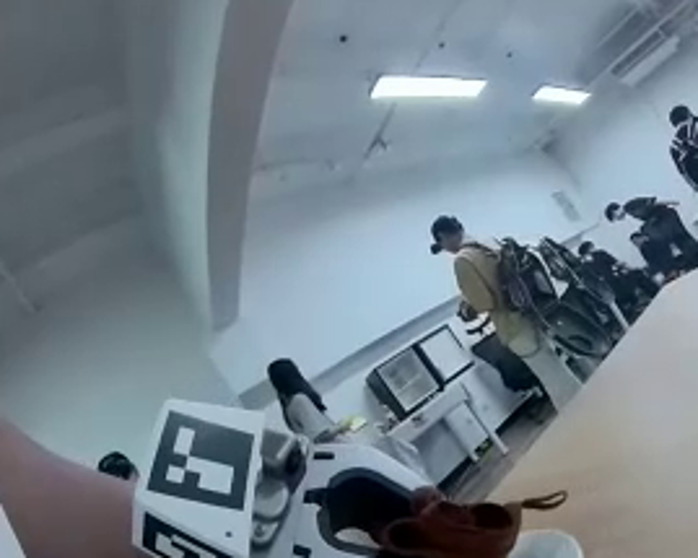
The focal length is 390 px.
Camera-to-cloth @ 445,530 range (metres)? 0.20 metres.
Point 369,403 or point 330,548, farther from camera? Point 369,403.
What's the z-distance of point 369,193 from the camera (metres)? 3.81 metres.
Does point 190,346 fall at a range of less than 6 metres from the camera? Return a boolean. True
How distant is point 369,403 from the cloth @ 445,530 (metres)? 2.83 metres.
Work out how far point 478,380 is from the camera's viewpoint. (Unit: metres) 3.19 metres.
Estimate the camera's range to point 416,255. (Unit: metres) 3.65 metres.
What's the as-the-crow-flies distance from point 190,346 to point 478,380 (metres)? 2.25 metres.
